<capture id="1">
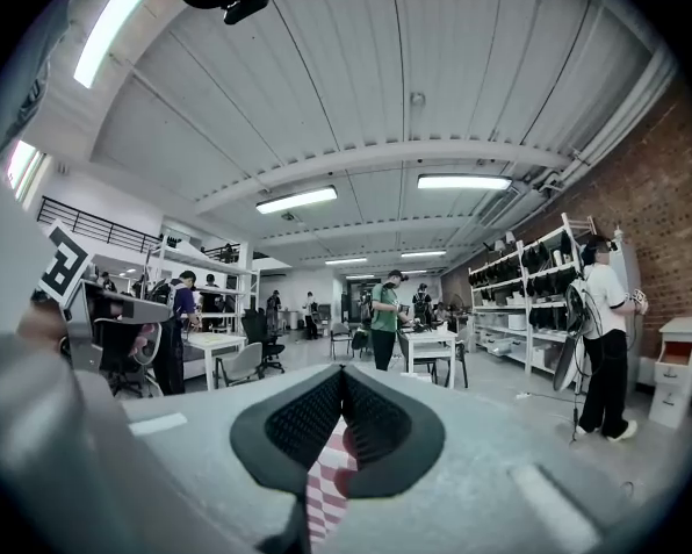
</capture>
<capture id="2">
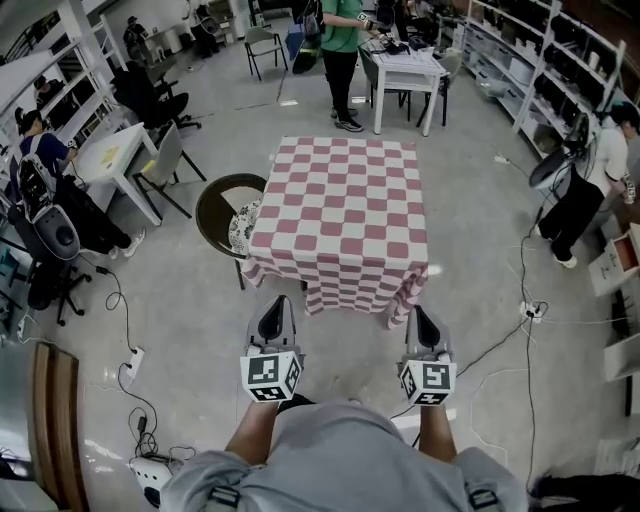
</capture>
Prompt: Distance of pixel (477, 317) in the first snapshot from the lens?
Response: approx. 3.39m

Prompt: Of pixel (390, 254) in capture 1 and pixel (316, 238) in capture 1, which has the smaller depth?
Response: pixel (316, 238) in capture 1

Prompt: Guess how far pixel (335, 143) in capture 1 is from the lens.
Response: approx. 1.63m

